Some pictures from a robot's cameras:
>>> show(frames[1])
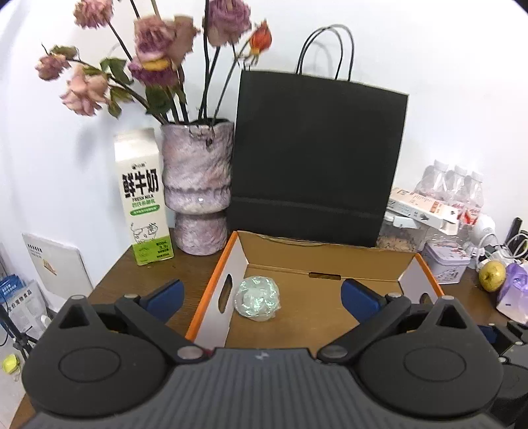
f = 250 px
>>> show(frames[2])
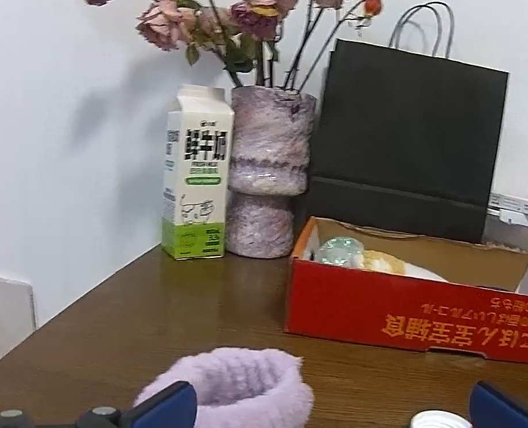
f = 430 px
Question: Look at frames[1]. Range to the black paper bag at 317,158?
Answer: Approximately 351 mm.

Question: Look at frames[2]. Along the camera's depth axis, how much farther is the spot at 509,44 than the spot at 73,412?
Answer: 375 mm, approximately.

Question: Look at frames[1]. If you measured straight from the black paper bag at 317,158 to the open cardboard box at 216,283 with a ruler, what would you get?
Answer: 226 mm

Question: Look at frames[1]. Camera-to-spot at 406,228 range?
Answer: That's 390 mm.

